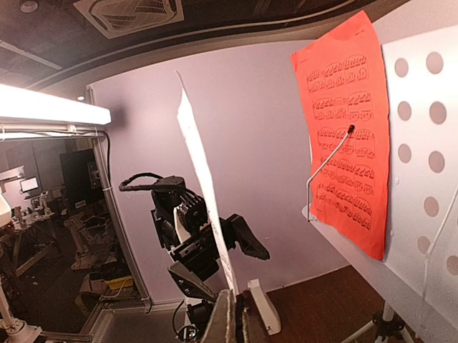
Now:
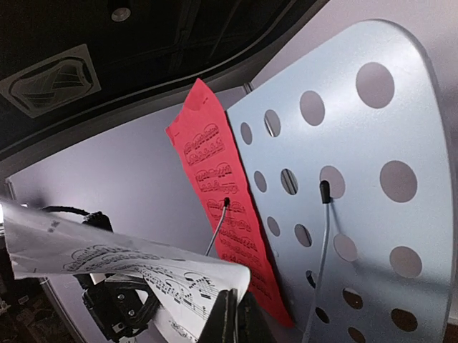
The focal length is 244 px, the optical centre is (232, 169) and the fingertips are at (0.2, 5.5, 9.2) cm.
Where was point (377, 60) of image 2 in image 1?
out of view
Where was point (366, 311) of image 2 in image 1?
out of view
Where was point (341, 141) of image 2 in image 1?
out of view
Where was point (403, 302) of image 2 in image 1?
out of view
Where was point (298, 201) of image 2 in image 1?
[445, 130]
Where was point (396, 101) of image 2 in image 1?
out of view
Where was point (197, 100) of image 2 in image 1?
[349, 30]
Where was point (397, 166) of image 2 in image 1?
out of view
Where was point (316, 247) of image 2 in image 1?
[448, 173]
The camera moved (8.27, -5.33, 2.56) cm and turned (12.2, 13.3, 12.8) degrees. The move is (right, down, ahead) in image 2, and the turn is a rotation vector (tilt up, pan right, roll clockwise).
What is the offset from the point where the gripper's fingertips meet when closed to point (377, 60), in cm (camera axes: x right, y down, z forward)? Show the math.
Match in image 1: out of view, so can't triangulate
Estimated depth ≈ 8.1 cm
Right of the camera ≈ 6.0 cm
Down from the camera ≈ -4.5 cm
From the fingertips = (right, down, depth) - fingertips = (6.0, -4.5, 8.1) - (0.2, 5.5, 9.2) = (5.8, -10.0, -1.1) cm
Is that point where the fingertips would close? no
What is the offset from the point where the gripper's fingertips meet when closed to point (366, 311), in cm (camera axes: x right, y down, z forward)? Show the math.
Match in image 1: out of view, so can't triangulate
Estimated depth ≈ 12.6 cm
Right of the camera ≈ 9.0 cm
Down from the camera ≈ 9.4 cm
From the fingertips = (right, down, depth) - fingertips = (9.0, 9.4, 12.6) - (0.2, 5.5, 9.2) = (8.8, 3.9, 3.4) cm
Is that point where the fingertips would close? no
